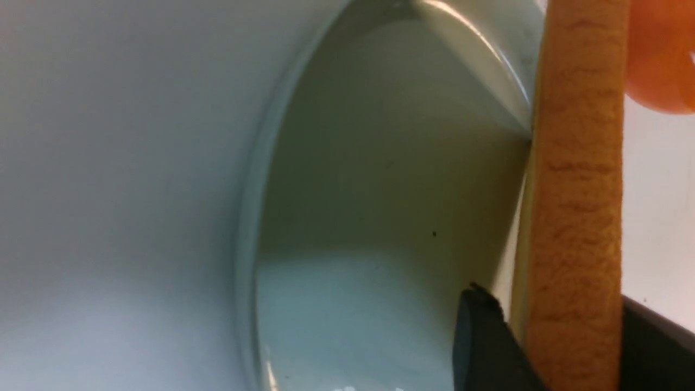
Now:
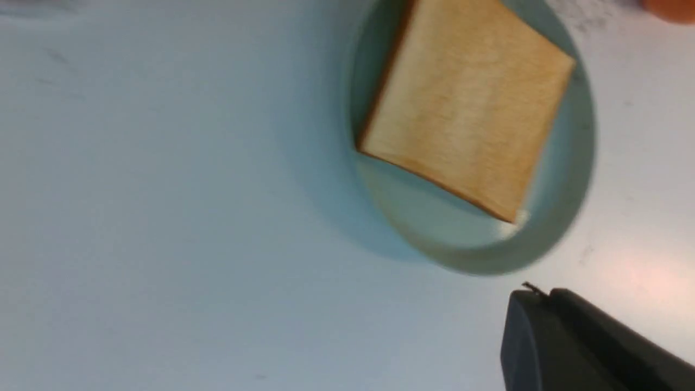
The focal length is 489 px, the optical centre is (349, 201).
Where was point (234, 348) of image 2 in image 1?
out of view
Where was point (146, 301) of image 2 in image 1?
out of view
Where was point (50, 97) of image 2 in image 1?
out of view
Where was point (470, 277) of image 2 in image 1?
out of view
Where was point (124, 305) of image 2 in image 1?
out of view
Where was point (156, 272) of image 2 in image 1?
out of view
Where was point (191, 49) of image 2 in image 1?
out of view
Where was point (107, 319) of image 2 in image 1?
out of view
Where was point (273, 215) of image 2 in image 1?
out of view
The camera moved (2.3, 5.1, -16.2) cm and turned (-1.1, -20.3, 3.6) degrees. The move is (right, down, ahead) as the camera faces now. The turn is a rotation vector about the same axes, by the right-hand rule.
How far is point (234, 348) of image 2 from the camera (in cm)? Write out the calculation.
Same point in image 1: out of view, so can't triangulate
Estimated depth: about 26.8 cm
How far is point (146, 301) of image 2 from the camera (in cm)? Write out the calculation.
Same point in image 1: out of view, so can't triangulate
Estimated depth: about 25.0 cm
